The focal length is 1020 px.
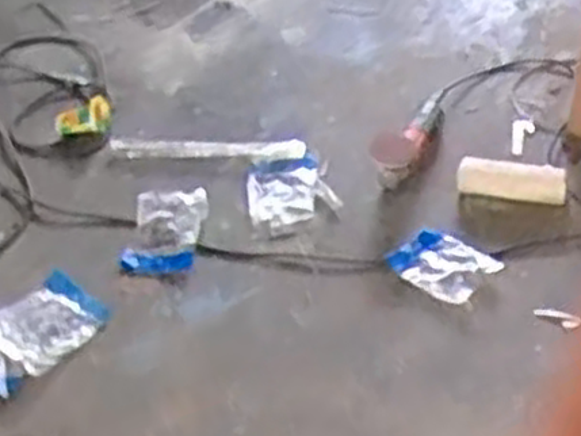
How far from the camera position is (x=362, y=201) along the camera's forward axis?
186.6cm

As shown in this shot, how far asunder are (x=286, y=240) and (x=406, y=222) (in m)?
0.22

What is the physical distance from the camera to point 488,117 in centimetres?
200.5

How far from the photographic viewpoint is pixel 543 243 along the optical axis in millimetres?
1709

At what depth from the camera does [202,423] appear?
5.386 ft

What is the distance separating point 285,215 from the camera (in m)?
1.89

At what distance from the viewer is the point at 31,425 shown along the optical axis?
1679 millimetres

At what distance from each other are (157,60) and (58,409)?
0.87 meters

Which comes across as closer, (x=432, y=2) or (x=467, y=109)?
(x=467, y=109)

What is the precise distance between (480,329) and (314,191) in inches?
17.63

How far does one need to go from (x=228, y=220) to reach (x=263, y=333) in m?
0.25

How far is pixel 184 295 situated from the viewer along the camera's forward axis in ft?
5.98

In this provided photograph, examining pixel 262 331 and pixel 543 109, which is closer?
pixel 262 331

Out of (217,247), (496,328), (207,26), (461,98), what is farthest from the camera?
(207,26)

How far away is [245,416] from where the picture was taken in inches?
64.70

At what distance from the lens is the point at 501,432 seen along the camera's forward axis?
1495mm

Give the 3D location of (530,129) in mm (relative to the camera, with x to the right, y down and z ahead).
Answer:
(474, -176, 1978)

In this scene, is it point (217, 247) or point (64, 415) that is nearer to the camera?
point (64, 415)

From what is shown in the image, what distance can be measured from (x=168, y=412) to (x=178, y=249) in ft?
1.09

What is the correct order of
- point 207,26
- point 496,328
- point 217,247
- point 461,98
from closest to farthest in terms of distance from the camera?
point 496,328 → point 217,247 → point 461,98 → point 207,26

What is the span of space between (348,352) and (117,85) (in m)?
0.88

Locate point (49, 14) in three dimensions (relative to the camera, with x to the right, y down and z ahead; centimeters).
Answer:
(-53.8, -46.3, 246.2)

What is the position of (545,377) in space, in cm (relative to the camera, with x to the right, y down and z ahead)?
(39.8, 24.9, 154.8)
